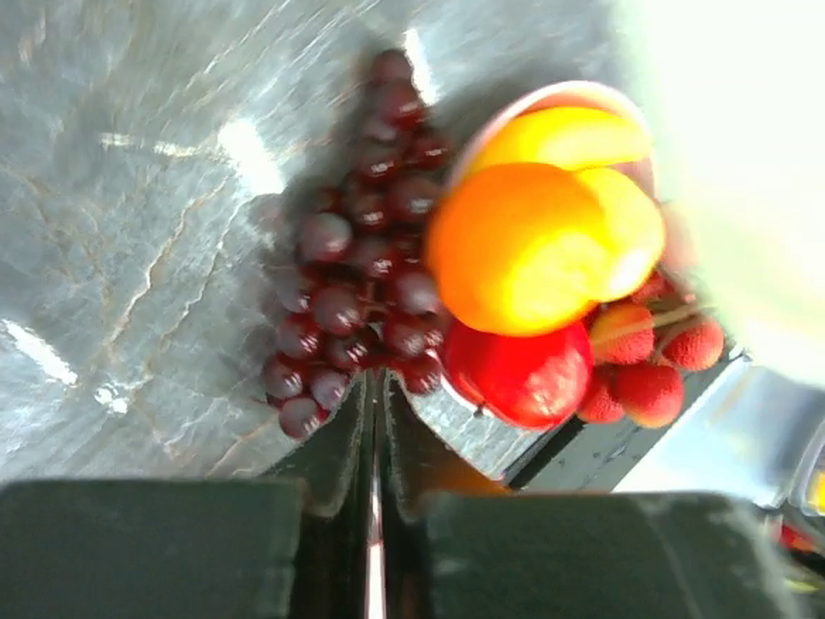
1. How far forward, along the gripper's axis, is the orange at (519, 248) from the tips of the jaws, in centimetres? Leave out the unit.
7.6
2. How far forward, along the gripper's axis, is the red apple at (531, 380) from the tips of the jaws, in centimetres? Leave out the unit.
7.1
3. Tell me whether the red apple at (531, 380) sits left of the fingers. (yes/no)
No
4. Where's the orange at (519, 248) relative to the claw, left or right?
right
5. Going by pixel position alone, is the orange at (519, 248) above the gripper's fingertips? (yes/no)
Yes
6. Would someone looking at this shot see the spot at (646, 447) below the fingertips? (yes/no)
Yes
